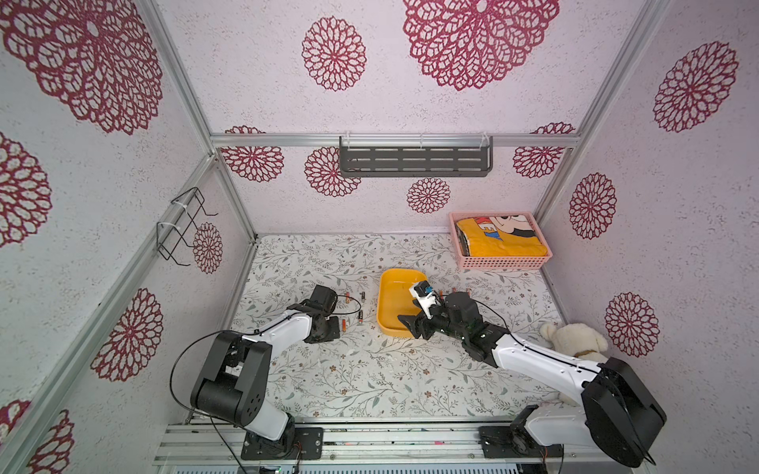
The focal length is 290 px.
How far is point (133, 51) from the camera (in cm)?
67.6
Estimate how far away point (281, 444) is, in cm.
65.4
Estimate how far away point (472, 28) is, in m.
0.744
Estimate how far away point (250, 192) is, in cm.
112.4
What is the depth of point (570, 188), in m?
1.041
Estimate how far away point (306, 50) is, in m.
0.778
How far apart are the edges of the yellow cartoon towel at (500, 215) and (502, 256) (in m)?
0.207
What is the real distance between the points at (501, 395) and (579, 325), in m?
0.317
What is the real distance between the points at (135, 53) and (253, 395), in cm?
81.3
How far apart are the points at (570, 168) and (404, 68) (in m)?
0.659
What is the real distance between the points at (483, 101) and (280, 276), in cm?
89.8
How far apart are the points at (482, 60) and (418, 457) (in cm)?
106.4
